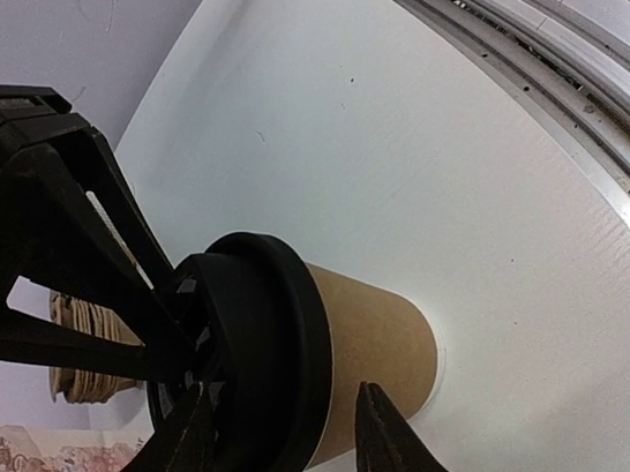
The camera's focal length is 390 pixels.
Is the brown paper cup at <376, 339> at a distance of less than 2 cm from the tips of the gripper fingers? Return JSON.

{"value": false}

